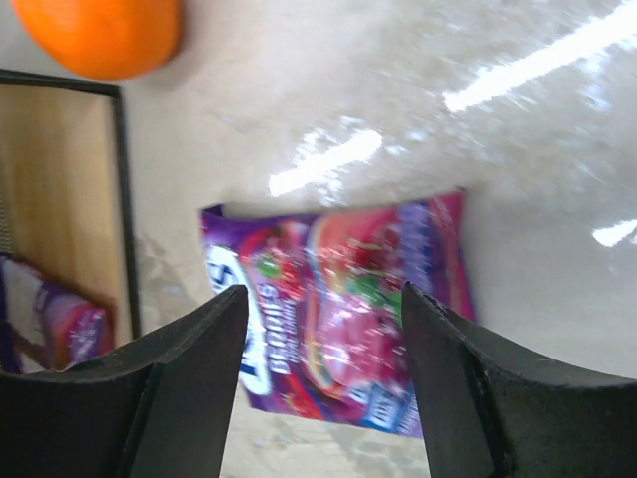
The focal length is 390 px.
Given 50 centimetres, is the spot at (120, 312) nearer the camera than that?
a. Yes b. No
a.
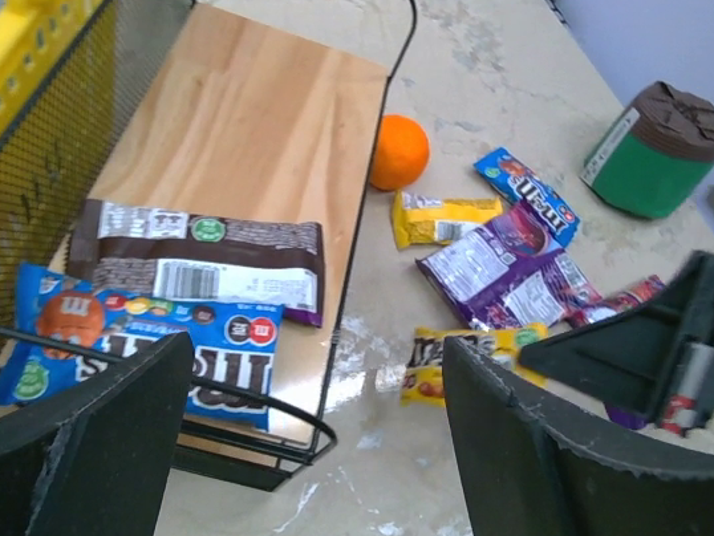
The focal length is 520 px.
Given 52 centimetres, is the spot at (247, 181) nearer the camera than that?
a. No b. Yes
b.
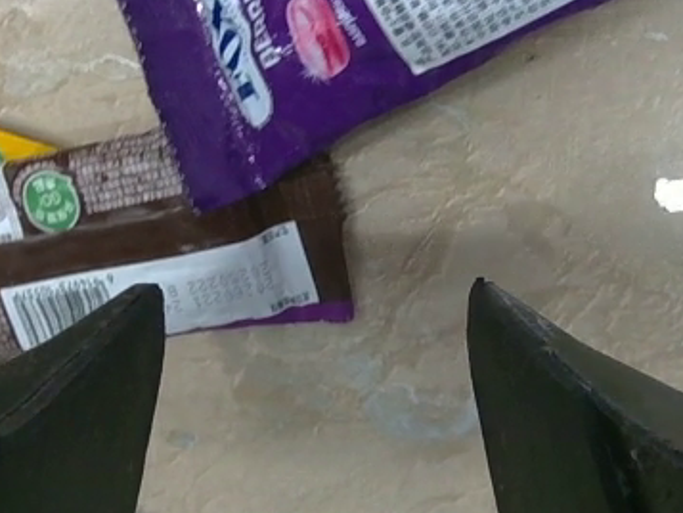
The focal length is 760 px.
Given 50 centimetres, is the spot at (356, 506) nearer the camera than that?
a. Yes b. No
a.
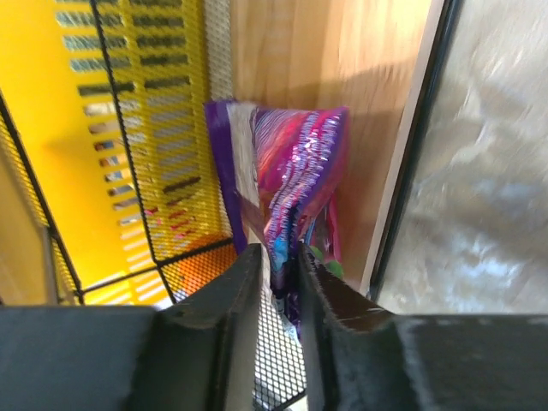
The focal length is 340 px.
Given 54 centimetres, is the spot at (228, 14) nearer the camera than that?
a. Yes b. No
a.
